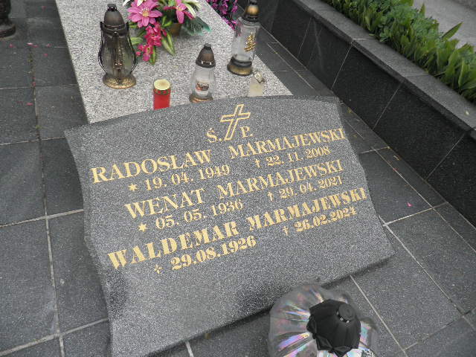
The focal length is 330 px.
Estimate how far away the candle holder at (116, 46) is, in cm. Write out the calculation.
Edge pixels: (115, 4), (115, 88)
Real size ≈ 31.4 cm
Apparent size = 88 − 4 = 84 px
Distance = focal length × real size ÷ apparent size = 330 × 31.4 ÷ 84 = 123.4 cm
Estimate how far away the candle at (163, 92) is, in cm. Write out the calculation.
Edge pixels: (161, 78), (161, 108)
Real size ≈ 10.8 cm
Apparent size = 108 − 78 = 30 px
Distance = focal length × real size ÷ apparent size = 330 × 10.8 ÷ 30 = 118.8 cm
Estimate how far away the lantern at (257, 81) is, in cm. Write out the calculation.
Edge pixels: (257, 69), (253, 96)
Real size ≈ 11.8 cm
Apparent size = √((257 − 253)² + (96 − 69)²) = 27 px
Distance = focal length × real size ÷ apparent size = 330 × 11.8 ÷ 27 = 144.2 cm
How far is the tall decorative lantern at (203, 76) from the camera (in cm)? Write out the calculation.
Edge pixels: (208, 43), (200, 101)
Real size ≈ 22.8 cm
Apparent size = √((208 − 200)² + (101 − 43)²) = 59 px
Distance = focal length × real size ÷ apparent size = 330 × 22.8 ÷ 59 = 127.5 cm
